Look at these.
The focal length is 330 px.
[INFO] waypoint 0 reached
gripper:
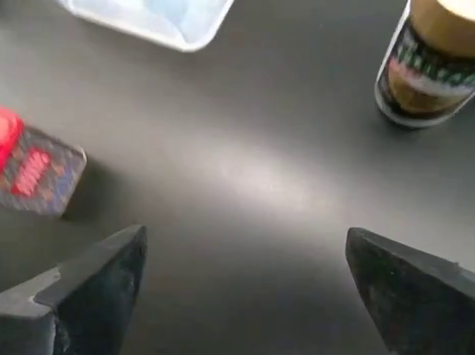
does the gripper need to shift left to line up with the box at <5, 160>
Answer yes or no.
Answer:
yes
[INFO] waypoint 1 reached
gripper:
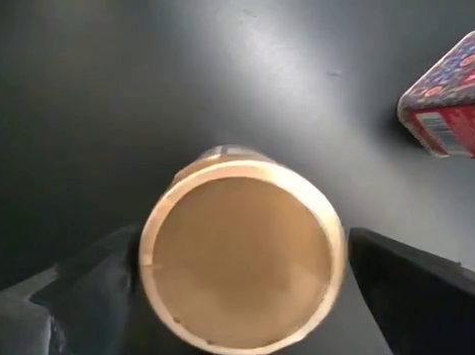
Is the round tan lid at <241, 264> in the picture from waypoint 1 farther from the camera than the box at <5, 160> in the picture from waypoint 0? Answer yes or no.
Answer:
no
